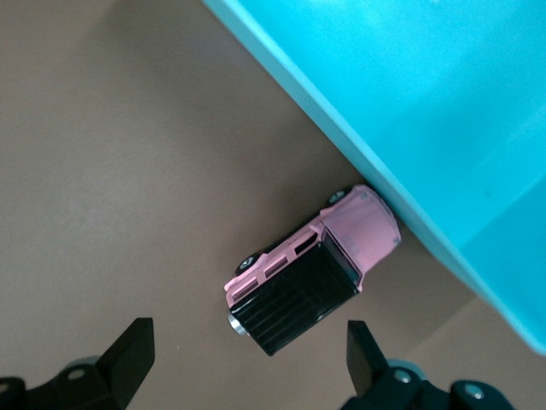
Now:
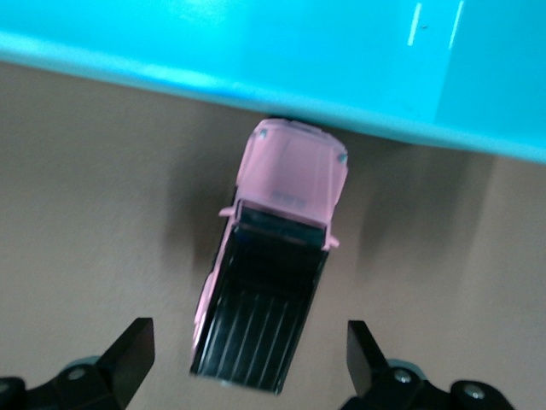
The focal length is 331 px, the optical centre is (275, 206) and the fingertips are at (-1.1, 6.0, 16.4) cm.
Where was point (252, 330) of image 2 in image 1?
[284, 308]
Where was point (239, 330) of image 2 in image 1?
[278, 303]
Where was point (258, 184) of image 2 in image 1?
[341, 224]
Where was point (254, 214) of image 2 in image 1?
[329, 241]
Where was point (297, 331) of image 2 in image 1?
[309, 324]
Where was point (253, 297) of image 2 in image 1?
[299, 289]
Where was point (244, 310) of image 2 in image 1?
[289, 293]
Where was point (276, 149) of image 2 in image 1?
[365, 211]
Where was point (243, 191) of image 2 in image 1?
[330, 223]
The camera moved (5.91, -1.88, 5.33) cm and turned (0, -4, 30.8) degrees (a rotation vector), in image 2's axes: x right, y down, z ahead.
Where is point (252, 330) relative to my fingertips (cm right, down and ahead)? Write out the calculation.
Same point in image 1: (284, 308)
Lens distortion: small
Corrected for the turn = (284, 308) rotated by (0, 4, -30.8) degrees = (358, 284)
Disparity in x = 358 − 252 = 106 px
Pixels from centre = 358 − 275 = 83 px
Depth = (focal length × move right − pixels from centre × move ahead) / disparity = (331 × 5.91 − 83 × 5.33) / 106 = (1956.21 − 442.39) / 106 = 1513.82 / 106 = 14.3 cm
Right of the camera = (x − centre x) × depth / focal length = (252 − 275) × 14.3 / 331 = -1.0 cm
Down from the camera = (y − centre y) × depth / focal length = (330 − 206) × 14.3 / 331 = 5.4 cm
From the fingertips = (right, down, depth) − fingertips = (-1.0, 5.4, 14.3) − (-1.1, 6.0, 16.4) = (0.1, -0.6, -2.1) cm
Is that point where the fingertips would close? yes
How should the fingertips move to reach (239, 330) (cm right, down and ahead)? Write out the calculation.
Same point in image 1: (278, 303)
Lens distortion: small
Corrected for the turn = (278, 303) rotated by (0, 4, -30.8) degrees = (350, 282)
Disparity in x = 350 − 239 = 111 px
Pixels from centre = 350 − 275 = 75 px
Depth = (focal length × move right − pixels from centre × move ahead) / disparity = (331 × 5.91 − 75 × 5.33) / 111 = (1956.21 − 399.75) / 111 = 1556.46 / 111 = 14.0 cm
Right of the camera = (x − centre x) × depth / focal length = (239 − 275) × 14.0 / 331 = -1.5 cm
Down from the camera = (y − centre y) × depth / focal length = (330 − 206) × 14.0 / 331 = 5.2 cm
From the fingertips = (right, down, depth) − fingertips = (-1.5, 5.2, 14.0) − (-1.1, 6.0, 16.4) = (-0.4, -0.8, -2.4) cm
Is that point where the fingertips would close? yes
